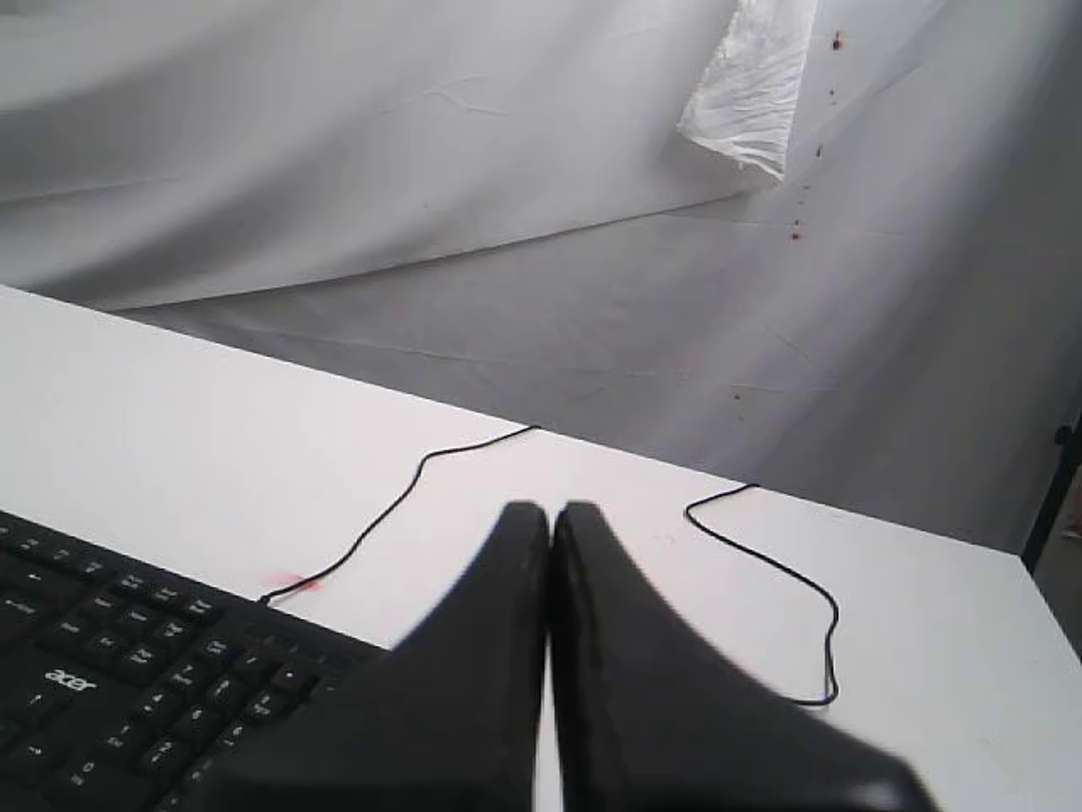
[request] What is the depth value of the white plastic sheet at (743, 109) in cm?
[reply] 110.4 centimetres
